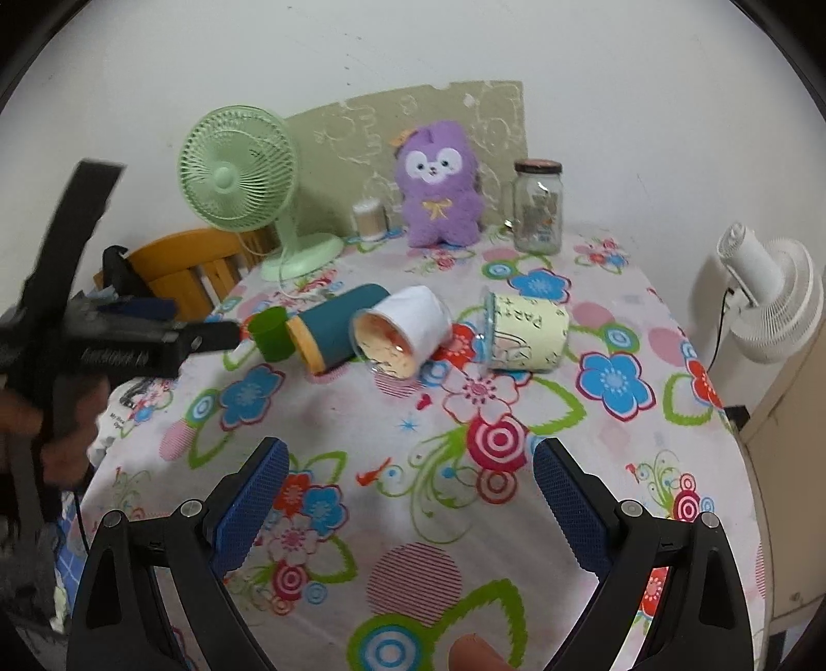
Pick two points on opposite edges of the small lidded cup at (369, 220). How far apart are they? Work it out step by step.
Actual size ≈ 6.4 cm
Endpoints: (354, 226), (386, 214)
Apparent size = √((386 − 354)² + (226 − 214)²) = 34 px
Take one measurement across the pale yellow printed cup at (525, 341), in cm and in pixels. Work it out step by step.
Actual size ≈ 6.3 cm
Endpoints: (524, 371), (528, 296)
Apparent size = √((528 − 524)² + (371 − 296)²) = 75 px
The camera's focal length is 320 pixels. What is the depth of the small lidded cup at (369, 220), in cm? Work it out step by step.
Distance = focal length × actual size / apparent size = 320 × 6.4 / 34 = 60.2 cm
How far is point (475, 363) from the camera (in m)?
0.298
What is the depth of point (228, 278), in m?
0.718
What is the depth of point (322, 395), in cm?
29.9
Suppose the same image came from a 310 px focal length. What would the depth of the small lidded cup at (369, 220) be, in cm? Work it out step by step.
Distance = focal length × actual size / apparent size = 310 × 6.4 / 34 = 58.4 cm
